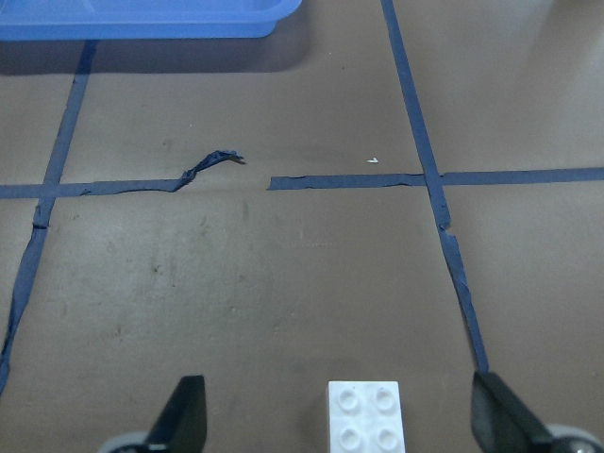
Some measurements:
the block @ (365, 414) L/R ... right
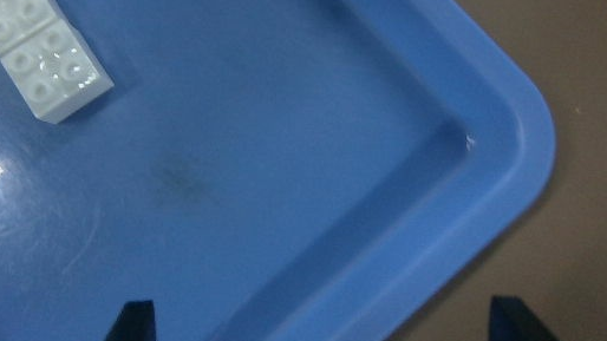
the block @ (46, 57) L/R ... left
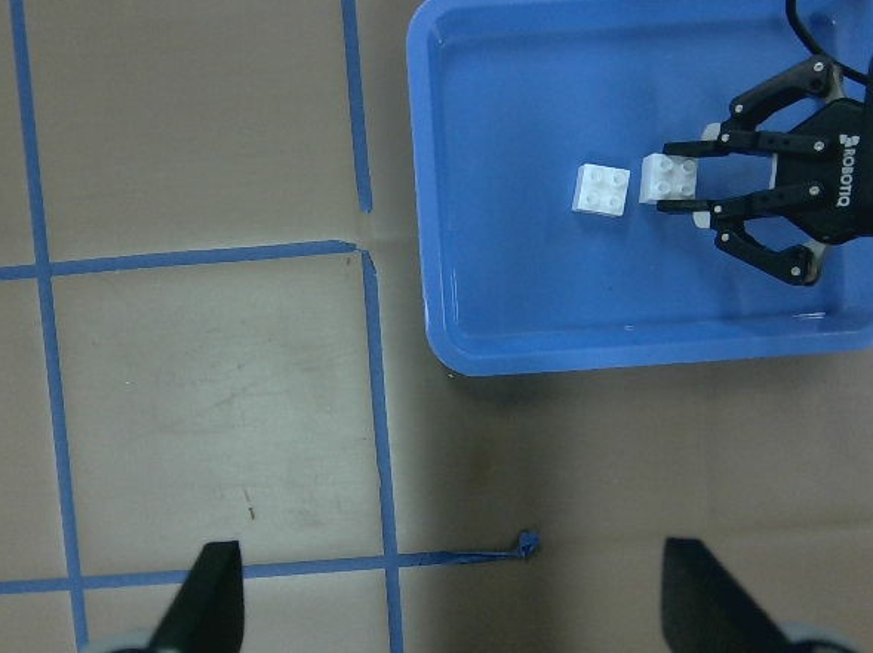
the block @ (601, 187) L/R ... right
